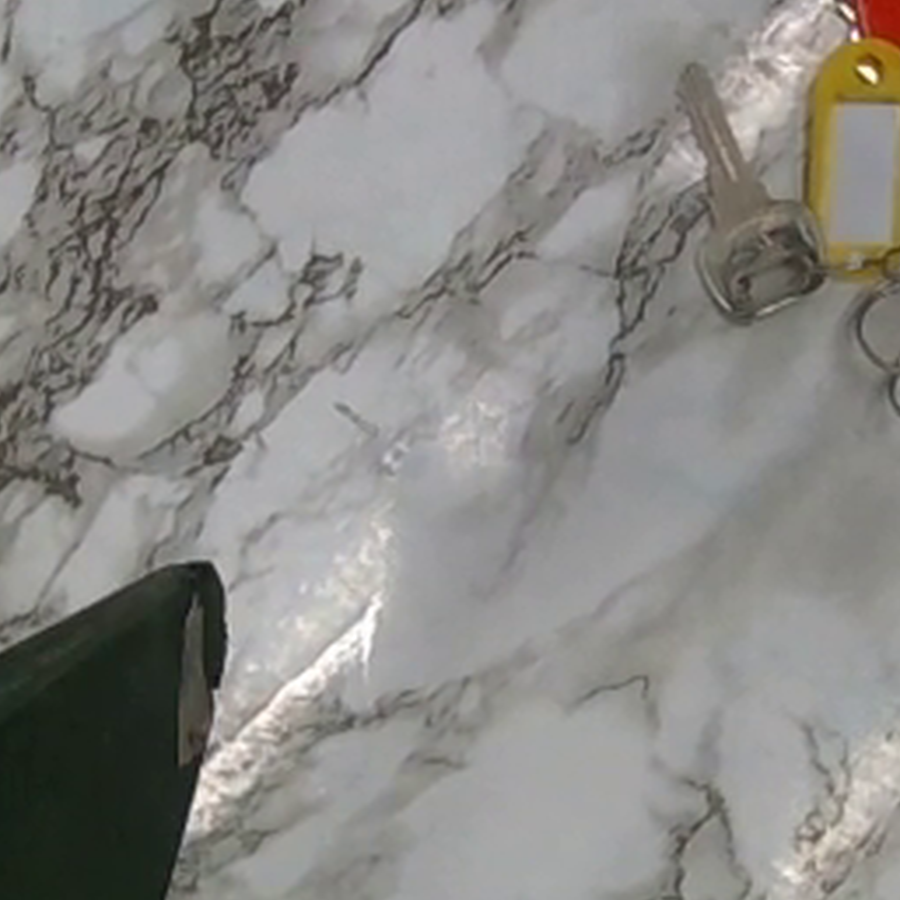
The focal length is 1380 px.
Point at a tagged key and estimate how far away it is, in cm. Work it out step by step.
Pixel: (873, 96)
Edge pixels: (857, 275), (869, 40)
Size in the image = sqrt((869 - 857)^2 + (275 - 40)^2) = 235 px
Actual size ≈ 4.8 cm
Distance = focal length * actual size / size in the image = 1380 * 4.8 / 235 = 28.2 cm
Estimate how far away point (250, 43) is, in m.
0.280
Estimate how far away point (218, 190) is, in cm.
28.0
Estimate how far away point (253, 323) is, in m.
0.280
